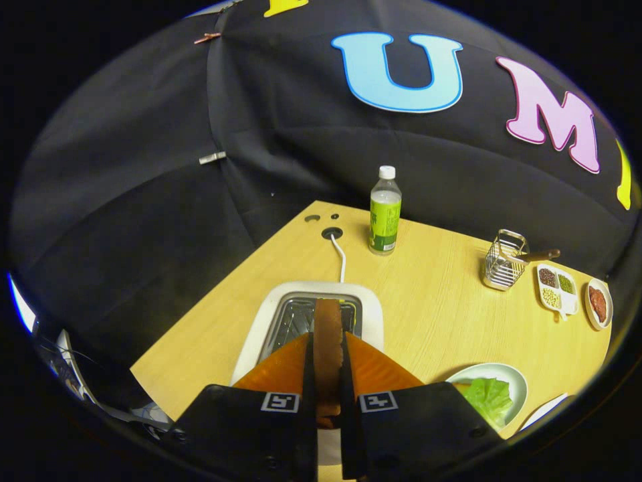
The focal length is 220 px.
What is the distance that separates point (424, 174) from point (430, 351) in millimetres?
471

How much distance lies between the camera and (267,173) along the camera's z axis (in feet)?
2.455

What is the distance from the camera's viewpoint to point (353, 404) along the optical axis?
6.3 cm

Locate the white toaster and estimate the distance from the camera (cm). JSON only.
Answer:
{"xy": [372, 314], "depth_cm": 18.2}

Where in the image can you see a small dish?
(598, 303)

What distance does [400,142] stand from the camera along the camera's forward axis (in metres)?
0.479

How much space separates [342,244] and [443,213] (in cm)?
30.4

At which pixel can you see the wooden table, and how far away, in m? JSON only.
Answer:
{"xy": [431, 301], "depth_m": 0.360}

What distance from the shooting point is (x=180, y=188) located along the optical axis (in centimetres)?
62.5

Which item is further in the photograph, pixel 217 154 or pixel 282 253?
pixel 217 154

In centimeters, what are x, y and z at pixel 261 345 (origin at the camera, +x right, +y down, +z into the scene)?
(-5.4, 10.4, 16.8)

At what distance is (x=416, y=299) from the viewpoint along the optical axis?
14.54 inches

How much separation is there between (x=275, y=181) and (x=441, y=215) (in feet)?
1.877

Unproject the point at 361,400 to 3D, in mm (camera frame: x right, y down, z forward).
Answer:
(14, 68, 60)

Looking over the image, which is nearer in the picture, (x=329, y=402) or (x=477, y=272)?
(x=329, y=402)

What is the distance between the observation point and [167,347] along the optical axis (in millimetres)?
307

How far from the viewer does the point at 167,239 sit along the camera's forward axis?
2.019 ft

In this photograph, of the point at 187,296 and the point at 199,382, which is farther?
the point at 187,296

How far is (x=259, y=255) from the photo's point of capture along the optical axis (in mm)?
528

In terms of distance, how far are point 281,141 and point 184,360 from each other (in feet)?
2.404

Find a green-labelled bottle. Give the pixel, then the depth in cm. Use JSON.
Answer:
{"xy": [385, 211], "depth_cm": 41.2}

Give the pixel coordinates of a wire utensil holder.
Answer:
[503,260]

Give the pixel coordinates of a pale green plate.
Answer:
(508, 375)
